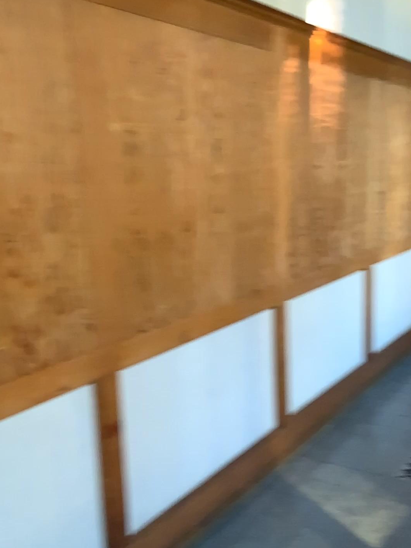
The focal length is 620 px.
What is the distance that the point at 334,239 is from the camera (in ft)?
12.2

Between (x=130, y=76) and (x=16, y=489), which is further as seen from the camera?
(x=130, y=76)

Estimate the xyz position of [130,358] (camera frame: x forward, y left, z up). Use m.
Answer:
(2.28, 0.27, -0.31)

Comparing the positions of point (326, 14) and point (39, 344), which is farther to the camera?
point (326, 14)

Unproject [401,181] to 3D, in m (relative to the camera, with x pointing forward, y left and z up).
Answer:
(4.67, -1.48, 0.70)

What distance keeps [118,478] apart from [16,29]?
4.95ft

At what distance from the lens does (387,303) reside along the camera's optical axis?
463 cm

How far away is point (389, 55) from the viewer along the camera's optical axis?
4.27 metres

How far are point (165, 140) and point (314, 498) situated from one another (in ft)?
5.86

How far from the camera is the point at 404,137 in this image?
4.67 meters

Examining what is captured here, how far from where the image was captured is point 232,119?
2709 mm

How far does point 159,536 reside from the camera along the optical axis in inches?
97.5

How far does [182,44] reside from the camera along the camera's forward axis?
239cm

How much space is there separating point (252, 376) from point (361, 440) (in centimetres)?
88

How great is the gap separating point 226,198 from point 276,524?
1451 millimetres

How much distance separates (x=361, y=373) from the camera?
4.25 metres

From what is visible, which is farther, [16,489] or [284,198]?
[284,198]

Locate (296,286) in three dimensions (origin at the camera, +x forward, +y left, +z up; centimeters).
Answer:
(335, -49, -7)

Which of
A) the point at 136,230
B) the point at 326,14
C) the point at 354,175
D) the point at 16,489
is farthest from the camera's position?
the point at 354,175

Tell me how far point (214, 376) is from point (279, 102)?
1.36m

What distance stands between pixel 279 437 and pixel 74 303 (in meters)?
1.69

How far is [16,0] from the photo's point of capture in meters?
1.75

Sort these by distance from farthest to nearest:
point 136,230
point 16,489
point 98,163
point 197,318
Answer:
point 197,318 > point 136,230 > point 98,163 > point 16,489
